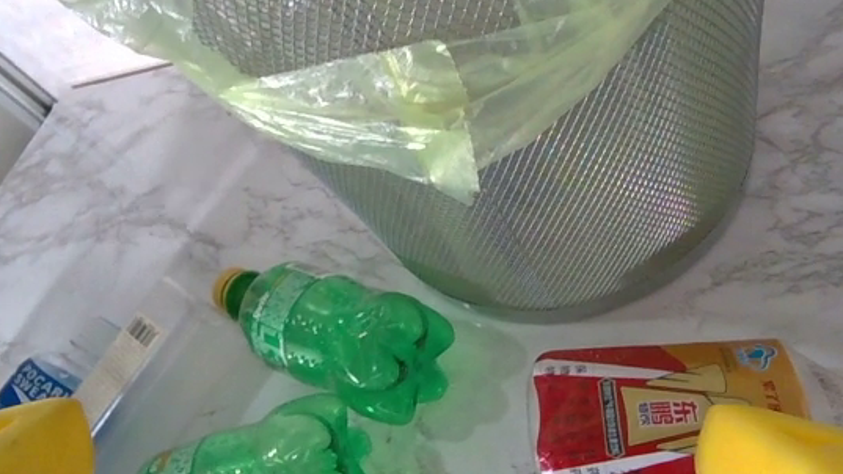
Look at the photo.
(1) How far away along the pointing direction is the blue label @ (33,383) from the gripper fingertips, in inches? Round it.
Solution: 9
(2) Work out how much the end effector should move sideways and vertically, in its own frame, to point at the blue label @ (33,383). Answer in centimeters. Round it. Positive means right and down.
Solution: [-22, 19]
